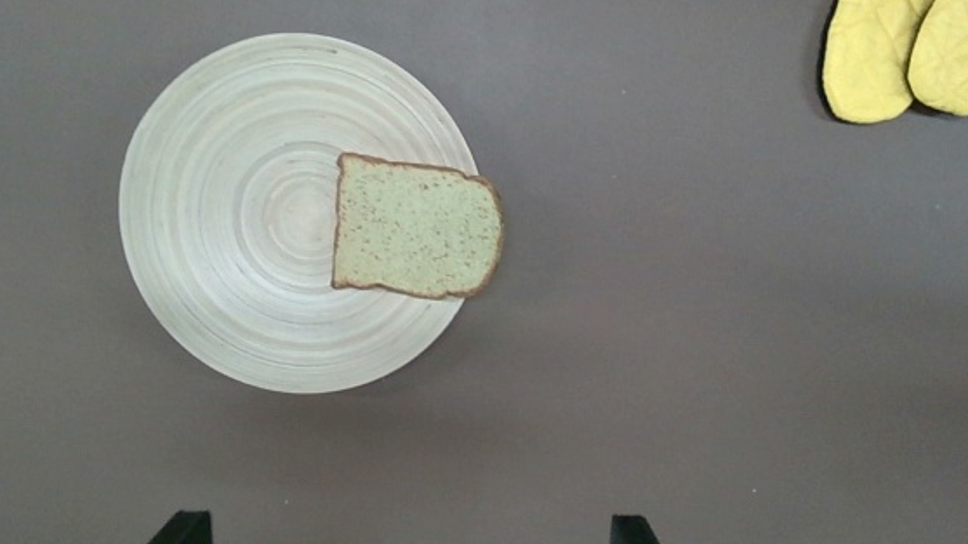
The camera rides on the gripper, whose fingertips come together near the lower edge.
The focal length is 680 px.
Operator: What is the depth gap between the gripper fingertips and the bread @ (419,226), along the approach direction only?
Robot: Around 40.1 centimeters.
